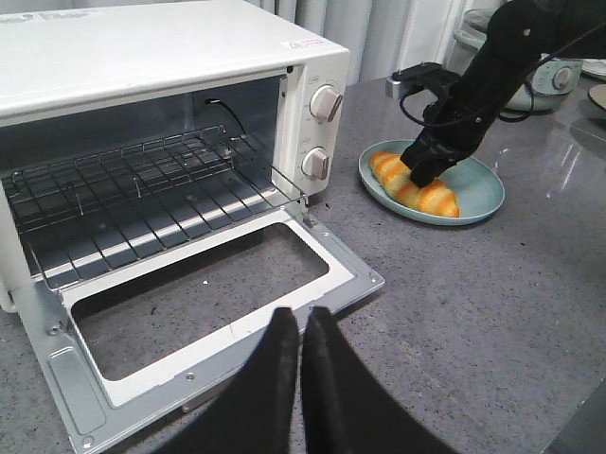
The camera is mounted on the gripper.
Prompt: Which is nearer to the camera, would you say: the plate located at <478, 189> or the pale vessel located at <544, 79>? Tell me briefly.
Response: The plate, I think.

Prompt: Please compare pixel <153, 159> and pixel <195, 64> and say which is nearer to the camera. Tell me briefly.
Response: Pixel <195, 64>.

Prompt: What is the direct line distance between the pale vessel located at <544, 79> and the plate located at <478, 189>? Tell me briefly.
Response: Estimated: 34.6 cm.

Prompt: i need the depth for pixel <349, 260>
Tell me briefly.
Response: About 47.0 cm from the camera.

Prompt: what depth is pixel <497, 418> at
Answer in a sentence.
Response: That's 38.7 cm.

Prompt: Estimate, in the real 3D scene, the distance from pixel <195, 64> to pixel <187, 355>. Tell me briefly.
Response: ~23.2 cm

